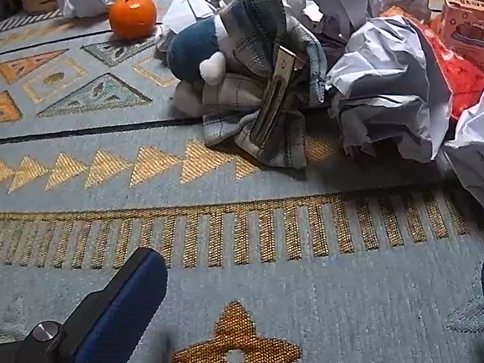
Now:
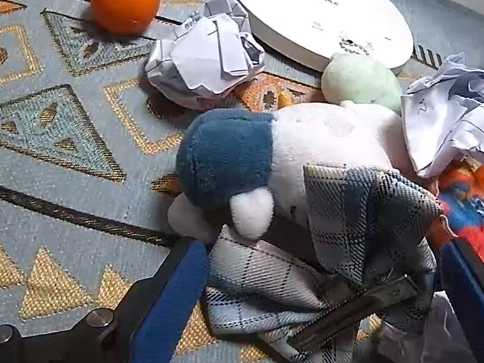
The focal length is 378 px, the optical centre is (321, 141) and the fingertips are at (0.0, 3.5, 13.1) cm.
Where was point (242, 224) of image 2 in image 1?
[209, 74]
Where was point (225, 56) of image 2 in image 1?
[195, 9]
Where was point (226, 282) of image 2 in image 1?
[210, 114]
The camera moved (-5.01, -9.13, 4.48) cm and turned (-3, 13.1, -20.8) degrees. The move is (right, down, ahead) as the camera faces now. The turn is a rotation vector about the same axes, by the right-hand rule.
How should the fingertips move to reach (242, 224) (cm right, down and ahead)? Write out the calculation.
Same point in image 1: (209, 74)
Lens distortion: small
Corrected for the turn = (209, 74) rotated by (3, -13.1, 20.8) degrees = (146, -10)
Parallax in y = -10 - 224 = -234 px
Pixels from centre = -10 - 141 = -151 px
Depth = (focal length * move down - pixels from centre * move ahead) / parallax = (378 * (-9.13) - (-151) * 4.48) / (-234) = (-3451.14 - (-676.48)) / (-234) = -2774.66 / (-234) = 11.9 cm
Right of the camera = (x - centre x) * depth / focal length = (242 - 321) * 11.9 / 378 = -2.5 cm
Down from the camera = (y - centre y) * depth / focal length = (224 - 141) * 11.9 / 378 = 2.6 cm
Offset = (right, down, depth) - fingertips = (-2.5, 2.6, 11.9) - (0.0, 3.5, 13.1) = (-2.5, -0.9, -1.2) cm
Between the fingers? maybe
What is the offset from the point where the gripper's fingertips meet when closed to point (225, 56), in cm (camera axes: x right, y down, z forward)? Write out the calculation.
Same point in image 1: (195, 9)
Lens distortion: too large to triangulate
Depth by eye ~ 15.0 cm
Right of the camera ~ -4.0 cm
Down from the camera ~ -3.5 cm
Offset = (right, down, depth) - fingertips = (-4.0, -3.5, 15.0) - (0.0, 3.5, 13.1) = (-4.0, -7.0, 1.9) cm
Between the fingers? no
